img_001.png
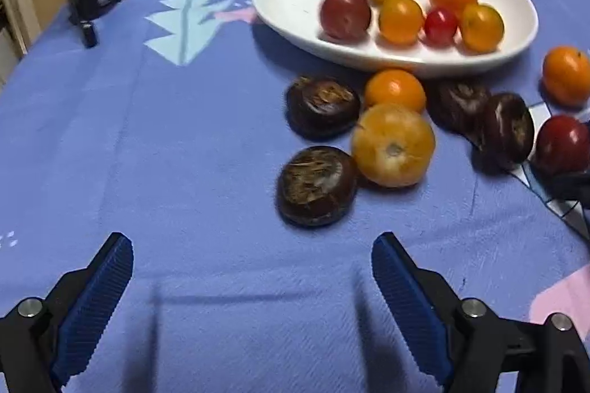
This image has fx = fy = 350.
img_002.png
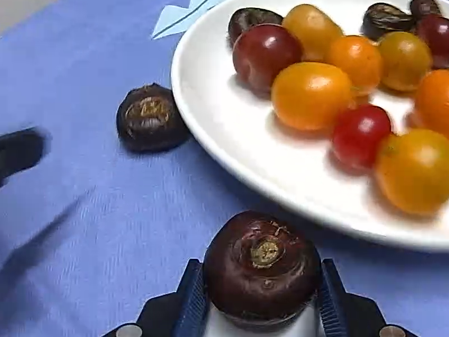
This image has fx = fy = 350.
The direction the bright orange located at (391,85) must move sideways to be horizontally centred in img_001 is left.
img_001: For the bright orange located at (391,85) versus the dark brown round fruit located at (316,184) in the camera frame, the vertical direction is up.
